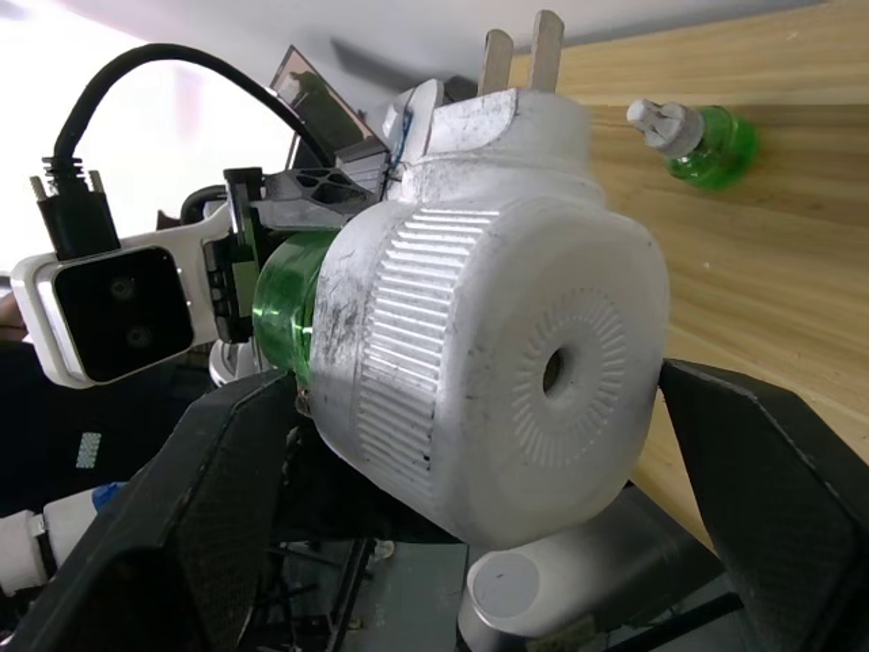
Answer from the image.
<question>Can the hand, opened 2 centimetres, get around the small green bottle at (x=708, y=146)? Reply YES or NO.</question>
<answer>NO.</answer>
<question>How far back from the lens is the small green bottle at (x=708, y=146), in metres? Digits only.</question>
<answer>0.264</answer>
